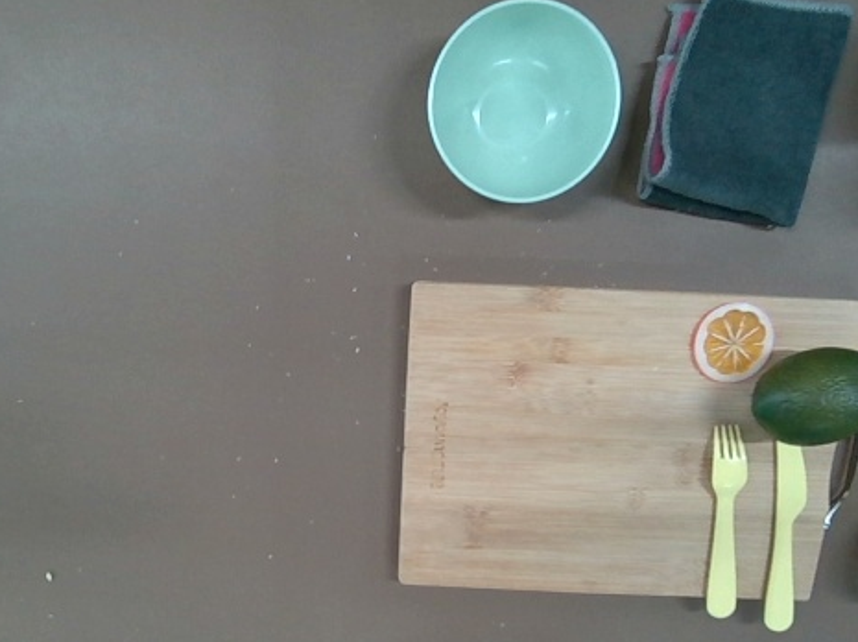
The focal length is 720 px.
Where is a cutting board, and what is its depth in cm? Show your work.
Location: (561, 417)
Opposite edges: (626, 592), (640, 292)
Span in pixels = sqrt((640 - 626)^2 + (592 - 292)^2) = 300 px
Physical span ≈ 23.6 cm
Depth = focal length * physical span / span in pixels = 720 * 23.6 / 300 = 56.6 cm
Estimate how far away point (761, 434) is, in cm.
52.8
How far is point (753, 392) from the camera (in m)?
0.518
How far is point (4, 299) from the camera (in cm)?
53.7
